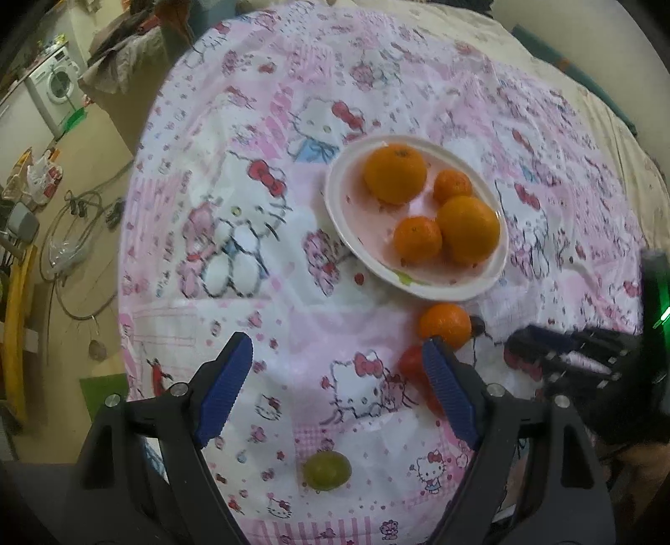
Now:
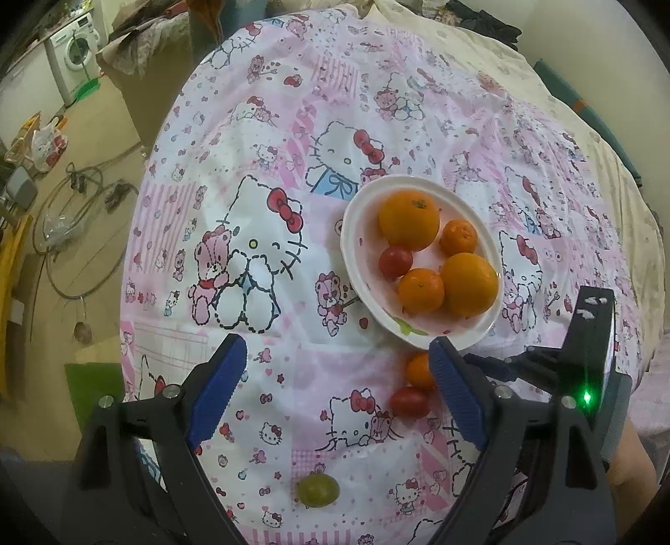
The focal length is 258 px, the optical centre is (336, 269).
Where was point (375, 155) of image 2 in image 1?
[356, 122]
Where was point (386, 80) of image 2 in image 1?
[360, 55]
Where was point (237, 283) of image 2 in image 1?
[223, 251]
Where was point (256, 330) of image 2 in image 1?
[244, 295]
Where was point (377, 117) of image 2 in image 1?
[354, 89]
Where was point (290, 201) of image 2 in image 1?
[272, 170]
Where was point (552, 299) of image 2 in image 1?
[562, 246]
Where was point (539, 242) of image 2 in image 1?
[539, 190]
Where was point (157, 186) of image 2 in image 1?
[146, 180]
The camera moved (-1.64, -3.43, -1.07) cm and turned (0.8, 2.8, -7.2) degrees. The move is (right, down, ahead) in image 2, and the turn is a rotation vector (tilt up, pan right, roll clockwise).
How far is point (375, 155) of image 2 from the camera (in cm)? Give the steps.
In image 1: (356, 122)
Lens distortion: too large to triangulate
Depth ≈ 30.2 cm
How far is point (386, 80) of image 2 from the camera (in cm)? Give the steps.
In image 1: (360, 55)
Lens distortion: too large to triangulate
Depth ≈ 36.6 cm
